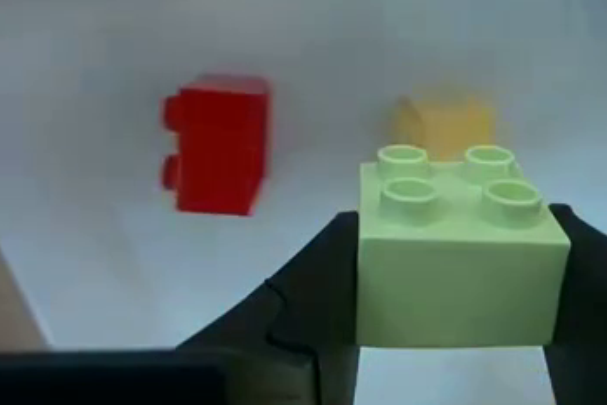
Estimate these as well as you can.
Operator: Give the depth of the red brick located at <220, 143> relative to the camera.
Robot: 5.8 in.
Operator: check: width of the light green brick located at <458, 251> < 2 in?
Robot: Yep.
